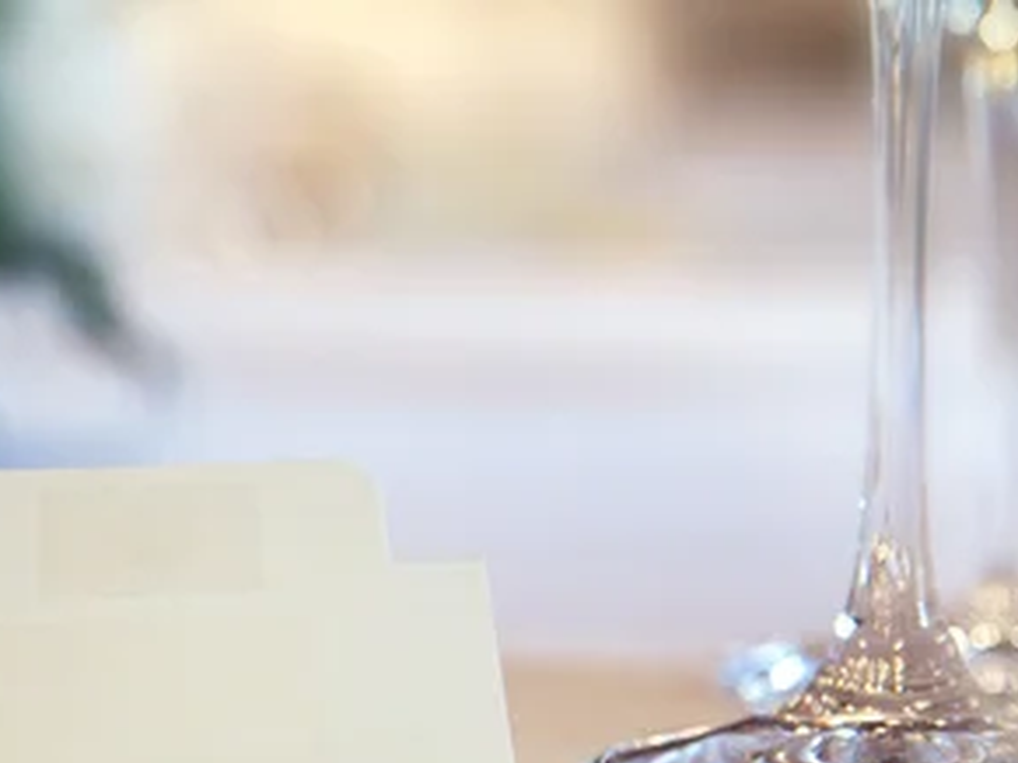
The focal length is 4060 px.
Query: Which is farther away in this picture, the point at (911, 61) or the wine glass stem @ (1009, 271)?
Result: the wine glass stem @ (1009, 271)
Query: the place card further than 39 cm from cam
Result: yes
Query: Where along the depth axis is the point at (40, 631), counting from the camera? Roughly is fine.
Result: about 51 cm
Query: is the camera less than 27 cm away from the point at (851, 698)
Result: no
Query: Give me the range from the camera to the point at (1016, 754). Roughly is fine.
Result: about 53 cm
